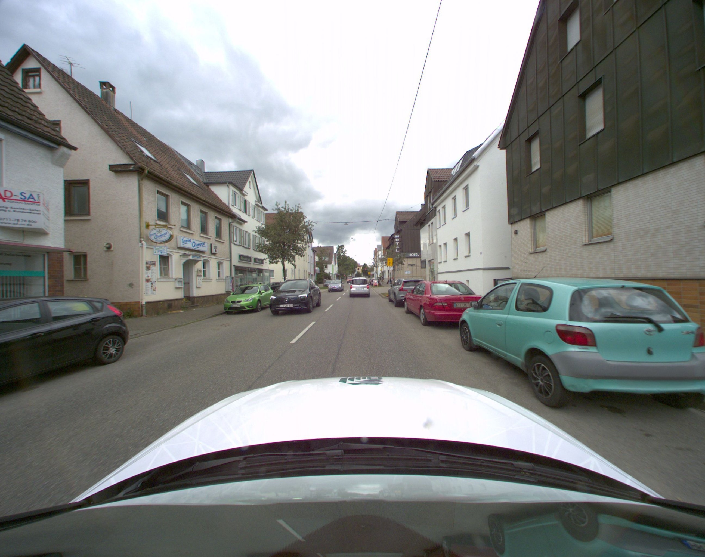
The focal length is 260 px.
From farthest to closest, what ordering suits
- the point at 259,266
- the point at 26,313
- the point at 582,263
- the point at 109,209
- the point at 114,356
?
the point at 259,266 > the point at 109,209 > the point at 582,263 > the point at 114,356 > the point at 26,313

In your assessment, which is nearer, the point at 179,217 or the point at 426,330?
the point at 426,330

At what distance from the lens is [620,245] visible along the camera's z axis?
6.39 m

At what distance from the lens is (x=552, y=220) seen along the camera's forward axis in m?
8.63

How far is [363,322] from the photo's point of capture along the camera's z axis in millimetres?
9050

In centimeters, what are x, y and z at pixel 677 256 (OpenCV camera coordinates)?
(639, -40, 527)

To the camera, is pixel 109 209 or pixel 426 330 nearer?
pixel 426 330

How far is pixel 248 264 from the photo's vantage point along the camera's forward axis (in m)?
22.6

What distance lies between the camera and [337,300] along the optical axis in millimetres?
18670

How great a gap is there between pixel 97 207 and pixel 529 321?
16044mm

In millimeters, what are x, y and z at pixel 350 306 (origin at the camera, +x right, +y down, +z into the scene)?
(-360, 1594, 14298)

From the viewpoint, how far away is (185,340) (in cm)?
733

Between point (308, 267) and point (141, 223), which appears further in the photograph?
point (308, 267)

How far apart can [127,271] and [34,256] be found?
3.36 metres

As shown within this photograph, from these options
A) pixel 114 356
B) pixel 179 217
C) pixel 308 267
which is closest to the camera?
pixel 114 356

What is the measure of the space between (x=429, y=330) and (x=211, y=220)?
15.9 m

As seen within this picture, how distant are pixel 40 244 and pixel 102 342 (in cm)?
540

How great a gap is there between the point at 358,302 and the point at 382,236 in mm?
57520

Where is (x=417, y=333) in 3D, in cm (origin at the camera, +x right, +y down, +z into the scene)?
(163, 152, 715)

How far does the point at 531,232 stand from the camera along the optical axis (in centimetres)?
981

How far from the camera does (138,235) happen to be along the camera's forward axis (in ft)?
37.1

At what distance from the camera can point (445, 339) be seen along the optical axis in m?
6.40

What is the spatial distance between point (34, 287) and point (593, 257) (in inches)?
638
